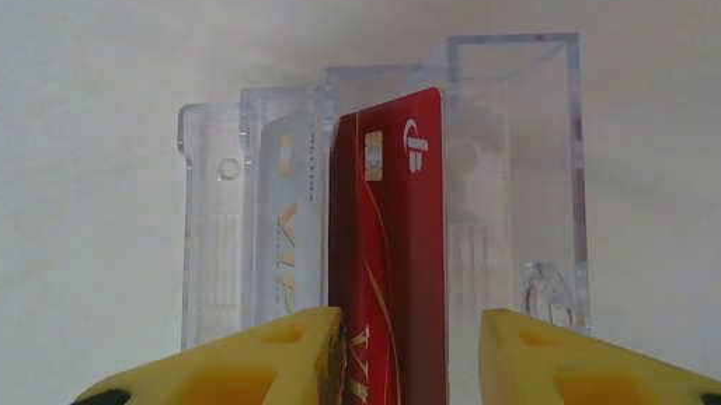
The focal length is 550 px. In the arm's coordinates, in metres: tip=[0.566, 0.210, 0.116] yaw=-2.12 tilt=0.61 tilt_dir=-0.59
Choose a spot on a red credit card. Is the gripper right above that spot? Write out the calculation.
Red credit card: at (389, 262)
Where the gripper would land: (410, 324)
Error right in the picture ≈ -0.004 m
Error up in the picture ≈ 0.010 m
Picture right, in the arm's axes = (cos(yaw), sin(yaw)) = (cos(-2.12), sin(-2.12)) = (-0.522, -0.853)
Picture up, in the arm's axes = (-sin(yaw), cos(yaw)) = (0.853, -0.522)
Move = error right · picture right + error up · picture up = -0.004 · (-0.522, -0.853) + 0.010 · (0.853, -0.522) = (0.011, -0.002) m
Goal = tip + move = (0.566, 0.210) + (0.011, -0.002) = (0.577, 0.208) m
Length of the move = √(0.011² + (-0.002)²) = 0.011 m
Lined up (within 0.02 m)? 0.011 < 0.02, so yes
